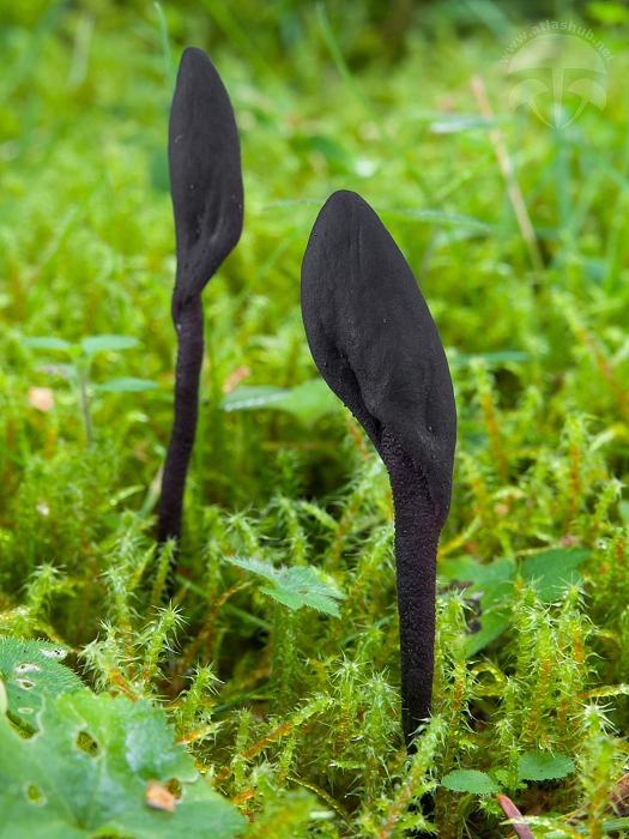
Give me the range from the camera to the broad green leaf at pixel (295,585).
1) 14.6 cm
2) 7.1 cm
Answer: 1)
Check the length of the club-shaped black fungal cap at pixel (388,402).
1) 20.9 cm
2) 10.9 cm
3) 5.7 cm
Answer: 3)
